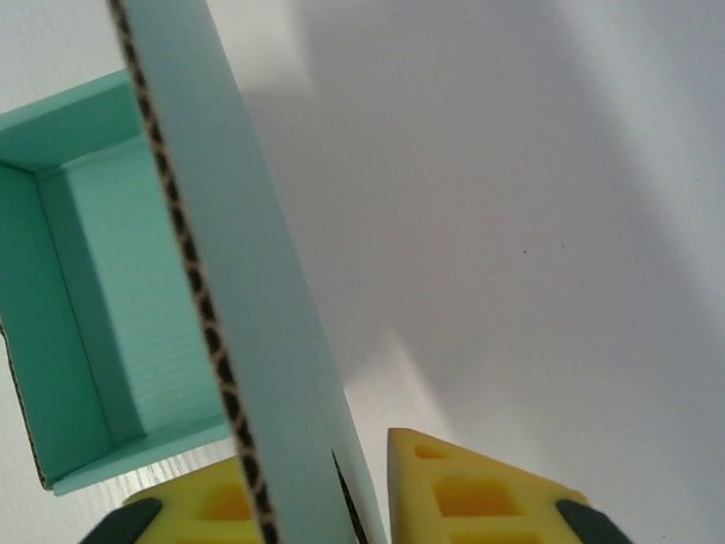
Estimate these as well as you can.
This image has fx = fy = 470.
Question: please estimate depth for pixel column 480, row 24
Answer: Depth: 8.9 in.

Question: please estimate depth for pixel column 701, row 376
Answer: Depth: 7.9 in.

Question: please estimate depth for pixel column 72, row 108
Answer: Depth: 7.4 in.

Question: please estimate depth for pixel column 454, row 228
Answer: Depth: 8.4 in.

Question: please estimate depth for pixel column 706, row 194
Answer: Depth: 8.3 in.

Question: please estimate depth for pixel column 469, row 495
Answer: Depth: 2.8 in.

